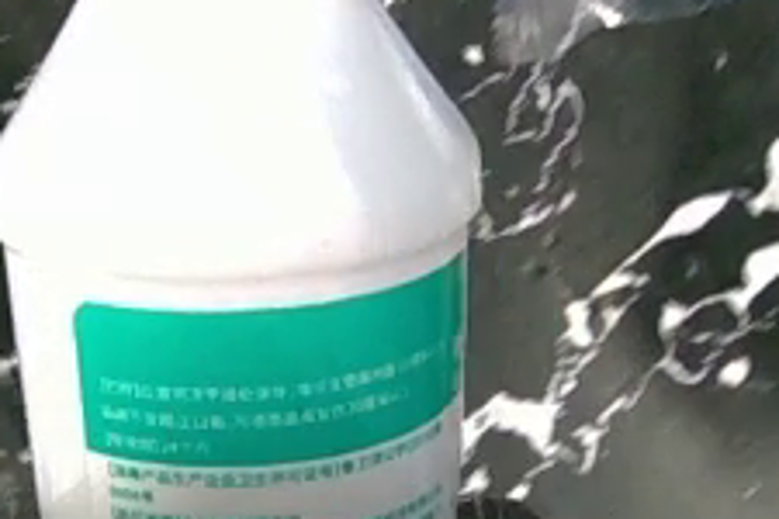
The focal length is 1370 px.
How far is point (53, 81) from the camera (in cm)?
11.5
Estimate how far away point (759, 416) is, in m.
0.226
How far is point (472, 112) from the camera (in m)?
0.244
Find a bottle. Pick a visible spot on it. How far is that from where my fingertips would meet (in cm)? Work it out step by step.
Where the fingertips would meet: at (260, 515), depth ~ 14.9 cm
Bottle: at (237, 167), depth ~ 10.8 cm
Forward = object depth - fingertip depth = 10.8 - 14.9 = -4.1 cm
Right of the fingertips ~ 0.0 cm
Down from the fingertips ~ -3.2 cm
Straight-line distance = sqrt(forward**2 + right**2 + down**2) = sqrt((-4.1)**2 + 0.0**2 + (-3.2)**2) = 5.2 cm
